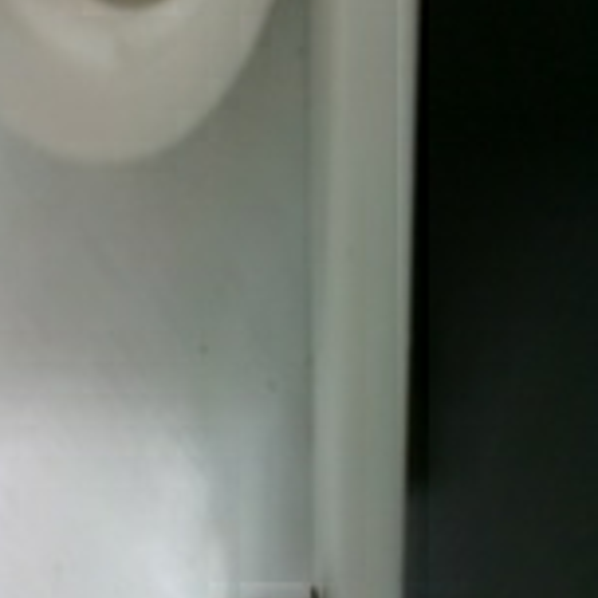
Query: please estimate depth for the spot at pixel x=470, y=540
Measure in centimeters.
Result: Approx. 13.5 cm
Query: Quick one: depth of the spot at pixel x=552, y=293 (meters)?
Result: Approx. 0.126 m
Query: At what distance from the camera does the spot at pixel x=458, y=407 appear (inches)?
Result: Approx. 5.1 in
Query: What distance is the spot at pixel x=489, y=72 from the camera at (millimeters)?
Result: Approx. 118 mm
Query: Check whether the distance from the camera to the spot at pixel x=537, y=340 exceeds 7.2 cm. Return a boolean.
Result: True
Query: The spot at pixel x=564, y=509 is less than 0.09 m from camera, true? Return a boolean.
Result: False
